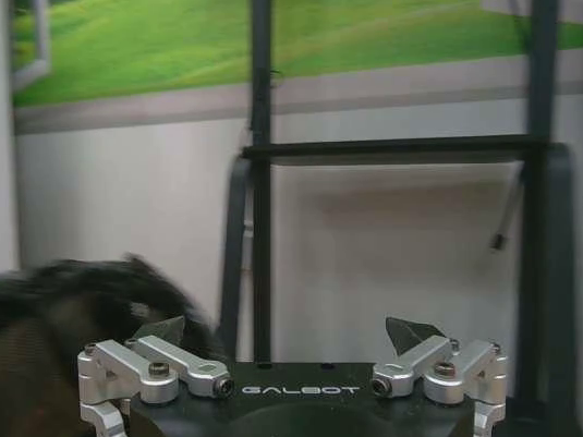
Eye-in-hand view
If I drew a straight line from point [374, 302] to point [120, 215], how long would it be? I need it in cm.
around 74.1 cm
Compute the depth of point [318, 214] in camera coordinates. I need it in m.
around 1.020 m
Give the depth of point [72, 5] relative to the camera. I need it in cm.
around 119.7 cm
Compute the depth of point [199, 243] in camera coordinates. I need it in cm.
around 112.4 cm
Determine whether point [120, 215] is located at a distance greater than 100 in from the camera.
no
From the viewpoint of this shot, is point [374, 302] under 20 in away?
no
